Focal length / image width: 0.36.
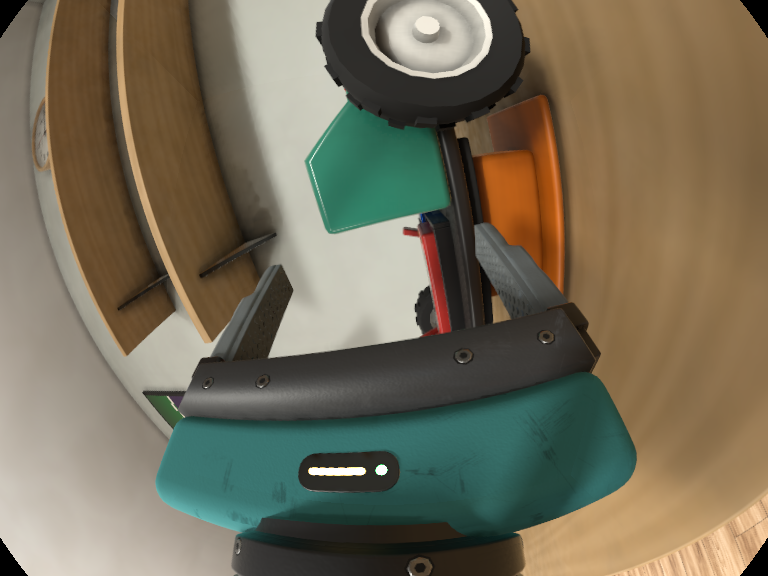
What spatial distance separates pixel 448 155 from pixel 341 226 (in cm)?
8.3

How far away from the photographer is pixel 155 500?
71.9 centimetres

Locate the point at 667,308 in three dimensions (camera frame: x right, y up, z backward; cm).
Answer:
(14.1, -1.0, -8.5)

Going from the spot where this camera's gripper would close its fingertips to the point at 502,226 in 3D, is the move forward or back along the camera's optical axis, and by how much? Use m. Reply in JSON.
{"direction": "forward", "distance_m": 0.048}

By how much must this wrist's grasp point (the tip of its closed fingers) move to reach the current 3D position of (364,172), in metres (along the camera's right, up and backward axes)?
(-0.009, 0.056, -0.010)

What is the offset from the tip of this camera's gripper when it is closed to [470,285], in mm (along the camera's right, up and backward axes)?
(67, -14, -44)

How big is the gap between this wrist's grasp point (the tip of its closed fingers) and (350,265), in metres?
0.409

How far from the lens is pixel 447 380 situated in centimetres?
5.5

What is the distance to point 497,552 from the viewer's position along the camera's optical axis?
0.026 m

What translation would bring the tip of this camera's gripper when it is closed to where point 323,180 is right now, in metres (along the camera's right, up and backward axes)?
(-0.035, 0.052, -0.012)

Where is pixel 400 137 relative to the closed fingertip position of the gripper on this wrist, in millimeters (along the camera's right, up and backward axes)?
(13, 76, 0)

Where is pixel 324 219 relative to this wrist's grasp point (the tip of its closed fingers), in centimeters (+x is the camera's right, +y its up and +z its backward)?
(-3.6, 2.9, -2.5)

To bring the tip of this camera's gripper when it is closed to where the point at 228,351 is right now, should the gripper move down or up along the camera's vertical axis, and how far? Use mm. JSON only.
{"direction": "down", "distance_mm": 42}

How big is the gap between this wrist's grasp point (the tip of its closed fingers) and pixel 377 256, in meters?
0.396

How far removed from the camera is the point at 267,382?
0.063 metres

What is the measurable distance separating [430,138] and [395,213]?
54 mm

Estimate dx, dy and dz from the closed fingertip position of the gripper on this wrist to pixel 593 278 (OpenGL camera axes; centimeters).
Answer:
(15.0, -1.0, -0.3)

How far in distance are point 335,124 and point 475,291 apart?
15.1 cm

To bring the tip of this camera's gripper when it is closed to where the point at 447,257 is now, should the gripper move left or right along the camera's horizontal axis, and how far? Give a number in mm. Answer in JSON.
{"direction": "right", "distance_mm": 55}

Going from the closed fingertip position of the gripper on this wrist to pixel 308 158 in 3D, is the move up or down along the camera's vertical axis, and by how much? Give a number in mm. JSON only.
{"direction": "up", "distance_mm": 67}
